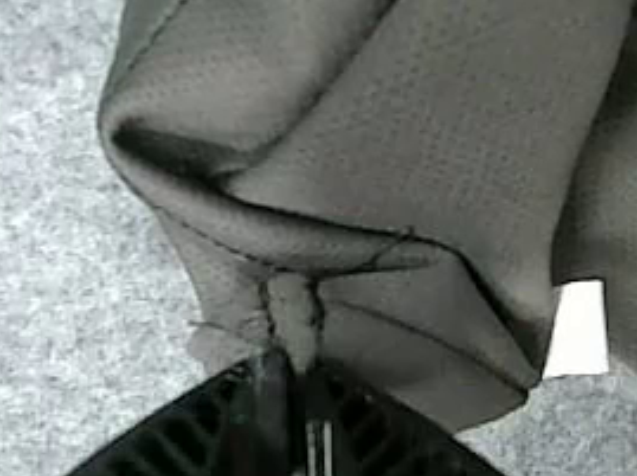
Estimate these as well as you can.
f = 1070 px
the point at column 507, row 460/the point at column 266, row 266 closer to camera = point at column 266, row 266
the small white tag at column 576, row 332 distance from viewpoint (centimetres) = 16
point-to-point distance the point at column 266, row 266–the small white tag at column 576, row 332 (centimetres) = 5
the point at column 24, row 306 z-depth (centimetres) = 18
